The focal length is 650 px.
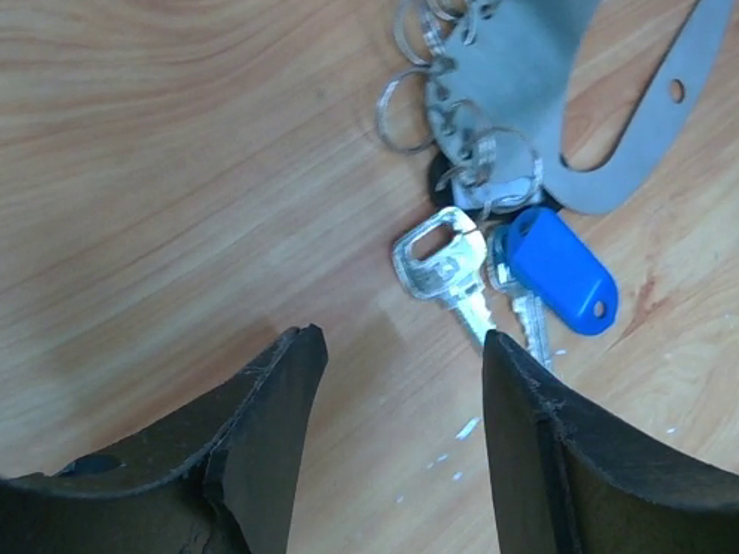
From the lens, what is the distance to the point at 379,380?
0.173 m

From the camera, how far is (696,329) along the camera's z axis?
0.216 meters

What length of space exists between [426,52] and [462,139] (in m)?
0.026

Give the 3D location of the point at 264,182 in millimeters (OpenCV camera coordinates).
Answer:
(-26, -24, 162)

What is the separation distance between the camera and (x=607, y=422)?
0.305 ft

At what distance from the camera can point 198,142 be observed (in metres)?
0.157

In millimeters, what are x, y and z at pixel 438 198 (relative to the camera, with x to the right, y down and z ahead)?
(20, -22, 180)

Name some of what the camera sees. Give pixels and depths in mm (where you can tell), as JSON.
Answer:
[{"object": "plain silver key", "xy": [441, 261], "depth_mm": 177}, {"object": "blue-headed key", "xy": [559, 270], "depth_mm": 187}, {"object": "keyring", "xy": [532, 39]}]

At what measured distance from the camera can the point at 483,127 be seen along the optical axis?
181 mm

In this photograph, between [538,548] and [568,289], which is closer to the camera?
[538,548]

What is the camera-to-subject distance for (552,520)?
8.1 centimetres

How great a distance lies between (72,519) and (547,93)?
0.583 feet

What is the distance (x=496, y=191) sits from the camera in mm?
182

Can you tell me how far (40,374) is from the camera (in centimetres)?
14.5

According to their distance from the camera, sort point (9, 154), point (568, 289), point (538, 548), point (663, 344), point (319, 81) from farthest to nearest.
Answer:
point (663, 344) > point (568, 289) > point (319, 81) > point (9, 154) > point (538, 548)

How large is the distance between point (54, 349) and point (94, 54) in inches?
2.64

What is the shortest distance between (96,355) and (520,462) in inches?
3.88

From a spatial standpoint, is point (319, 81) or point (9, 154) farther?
point (319, 81)
